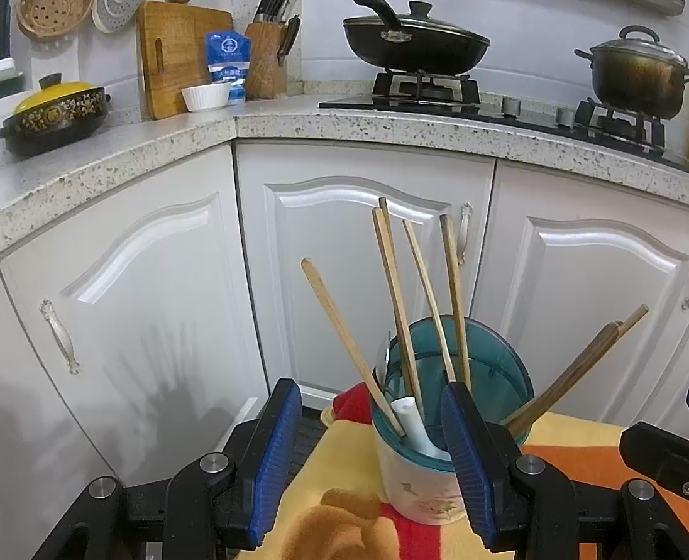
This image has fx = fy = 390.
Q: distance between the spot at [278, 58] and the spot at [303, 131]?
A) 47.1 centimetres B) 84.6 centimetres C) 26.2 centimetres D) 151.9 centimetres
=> A
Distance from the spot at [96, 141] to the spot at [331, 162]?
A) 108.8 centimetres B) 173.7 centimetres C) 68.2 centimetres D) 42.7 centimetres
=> D
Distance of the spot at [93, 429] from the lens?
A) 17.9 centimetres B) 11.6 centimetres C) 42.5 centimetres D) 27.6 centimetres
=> C
